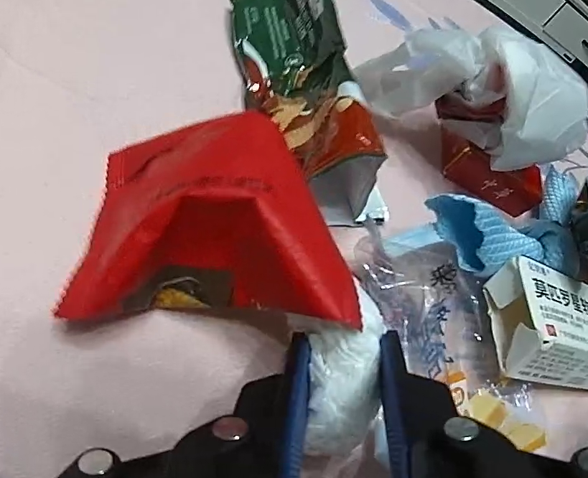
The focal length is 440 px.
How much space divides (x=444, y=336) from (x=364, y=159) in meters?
0.071

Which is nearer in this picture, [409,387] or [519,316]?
[409,387]

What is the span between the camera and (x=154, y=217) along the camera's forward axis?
0.104 meters

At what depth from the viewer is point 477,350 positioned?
0.508 ft

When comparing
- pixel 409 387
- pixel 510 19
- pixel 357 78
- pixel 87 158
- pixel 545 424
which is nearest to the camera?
pixel 409 387

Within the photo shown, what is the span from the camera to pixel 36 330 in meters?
0.109

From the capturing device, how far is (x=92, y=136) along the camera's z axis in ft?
0.474

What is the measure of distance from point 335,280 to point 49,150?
10.8 centimetres

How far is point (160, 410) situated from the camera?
11.3cm

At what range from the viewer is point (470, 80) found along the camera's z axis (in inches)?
6.33

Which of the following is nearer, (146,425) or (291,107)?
(146,425)

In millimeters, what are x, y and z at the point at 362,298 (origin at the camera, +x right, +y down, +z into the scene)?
(18, 16, 117)

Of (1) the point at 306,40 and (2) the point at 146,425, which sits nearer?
(2) the point at 146,425

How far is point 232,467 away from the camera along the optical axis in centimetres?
6.8

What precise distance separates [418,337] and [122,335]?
0.310 feet

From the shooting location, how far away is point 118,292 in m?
0.108

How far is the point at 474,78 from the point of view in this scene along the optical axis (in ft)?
0.524

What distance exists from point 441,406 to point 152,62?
0.556 feet

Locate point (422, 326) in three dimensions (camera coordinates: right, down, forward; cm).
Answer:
(4.3, 3.0, 14.4)

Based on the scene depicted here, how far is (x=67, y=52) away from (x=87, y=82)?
22mm

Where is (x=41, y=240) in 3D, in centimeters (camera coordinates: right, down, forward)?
(-7.9, 0.0, 12.1)

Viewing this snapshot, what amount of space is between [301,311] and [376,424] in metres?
0.054

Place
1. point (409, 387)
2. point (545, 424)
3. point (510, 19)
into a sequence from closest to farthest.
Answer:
point (409, 387), point (545, 424), point (510, 19)
